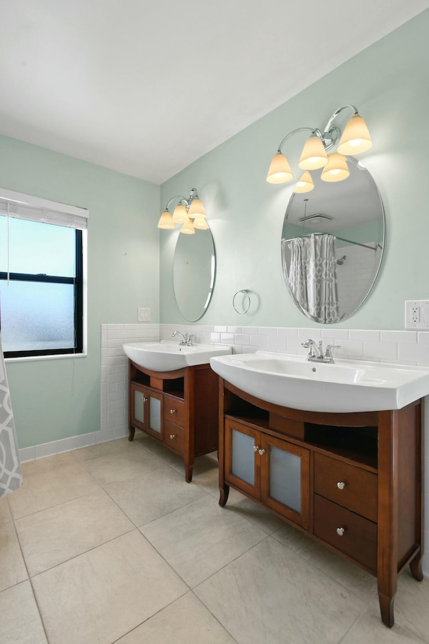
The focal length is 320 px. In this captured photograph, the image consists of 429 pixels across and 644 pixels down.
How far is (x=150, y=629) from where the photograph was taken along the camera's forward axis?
113 cm

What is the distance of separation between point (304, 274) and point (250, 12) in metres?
1.27

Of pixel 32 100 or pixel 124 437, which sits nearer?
pixel 32 100

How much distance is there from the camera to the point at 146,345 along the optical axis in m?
2.87

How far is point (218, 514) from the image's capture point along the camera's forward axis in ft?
5.89

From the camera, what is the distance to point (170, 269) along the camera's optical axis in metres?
3.07

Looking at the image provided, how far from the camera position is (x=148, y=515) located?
70.2 inches

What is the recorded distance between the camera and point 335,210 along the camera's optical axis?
1.78m

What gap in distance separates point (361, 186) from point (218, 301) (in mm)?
1266

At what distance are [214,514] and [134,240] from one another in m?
2.37

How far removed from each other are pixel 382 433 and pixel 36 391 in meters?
2.44

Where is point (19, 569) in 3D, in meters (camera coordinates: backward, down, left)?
(-1.41, 1.08, 0.85)

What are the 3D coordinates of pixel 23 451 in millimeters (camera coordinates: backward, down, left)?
(-2464, 989, 1462)

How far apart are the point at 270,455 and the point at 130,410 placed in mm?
1612

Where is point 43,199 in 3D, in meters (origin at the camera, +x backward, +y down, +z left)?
(-2.53, -0.96, 1.34)

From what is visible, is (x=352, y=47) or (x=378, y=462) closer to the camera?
(x=378, y=462)

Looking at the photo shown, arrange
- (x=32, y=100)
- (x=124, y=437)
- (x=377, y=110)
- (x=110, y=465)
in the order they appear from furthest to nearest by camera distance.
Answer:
(x=124, y=437) → (x=110, y=465) → (x=32, y=100) → (x=377, y=110)

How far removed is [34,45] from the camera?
5.34 feet

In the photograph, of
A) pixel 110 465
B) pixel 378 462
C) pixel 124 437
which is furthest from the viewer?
pixel 124 437

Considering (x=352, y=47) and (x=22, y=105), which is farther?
(x=22, y=105)

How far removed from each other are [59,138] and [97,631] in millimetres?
2888

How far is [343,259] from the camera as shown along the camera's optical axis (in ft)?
5.68

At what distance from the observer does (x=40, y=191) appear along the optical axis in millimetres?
2527
